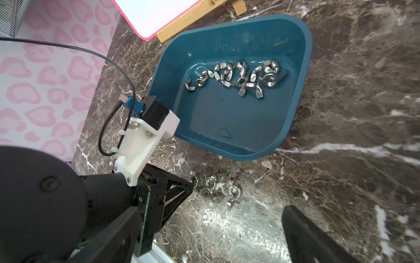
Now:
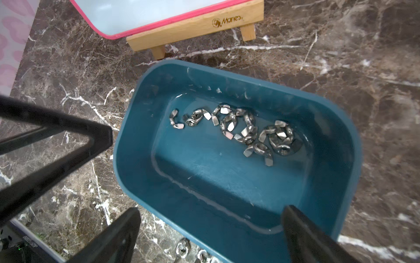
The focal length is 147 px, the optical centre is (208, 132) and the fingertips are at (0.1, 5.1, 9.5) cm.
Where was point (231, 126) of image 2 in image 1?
[229, 76]
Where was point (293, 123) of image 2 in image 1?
[278, 58]
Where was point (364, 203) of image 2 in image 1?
[352, 109]
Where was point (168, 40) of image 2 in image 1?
[182, 26]
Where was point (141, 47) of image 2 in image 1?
[165, 38]
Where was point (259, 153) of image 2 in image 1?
[251, 89]
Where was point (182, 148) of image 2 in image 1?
[194, 104]
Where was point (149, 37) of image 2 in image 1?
[170, 27]
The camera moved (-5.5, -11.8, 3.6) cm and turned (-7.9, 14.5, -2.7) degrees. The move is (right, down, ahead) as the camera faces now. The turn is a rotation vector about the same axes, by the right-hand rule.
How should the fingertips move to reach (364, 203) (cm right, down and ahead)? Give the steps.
Match in image 1: (352, 109)
Lens distortion: small
With the camera's turn undone = (352, 109) rotated by (7.9, -14.5, 2.7) degrees = (296, 99)
Disparity in y = 99 - 203 = -104 px
Pixels from centre = 99 - 132 = -33 px
Depth = (focal length × move down - pixels from centre × move ahead) / disparity = (147 × (-11.8) - (-33) × 3.6) / (-104) = (-1734.6 - (-118.8)) / (-104) = -1615.8 / (-104) = 15.5 cm
Right of the camera ≈ 16.6 cm
Down from the camera ≈ 7.0 cm
From the fingertips = (right, down, depth) - fingertips = (16.6, 7.0, 15.5) - (0.1, 5.1, 9.5) = (16.5, 1.9, 6.0) cm
If I closed now, would that point be between the fingertips? no
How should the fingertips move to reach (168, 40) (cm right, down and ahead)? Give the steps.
Match in image 1: (182, 26)
Lens distortion: small, but non-square pixels can throw off triangulation
Depth ≈ 21.0 cm
Right of the camera ≈ -5.7 cm
Down from the camera ≈ -12.2 cm
From the fingertips = (right, down, depth) - fingertips = (-5.7, -12.2, 21.0) - (0.1, 5.1, 9.5) = (-5.8, -17.3, 11.5) cm
If I closed now, would that point be between the fingertips? no
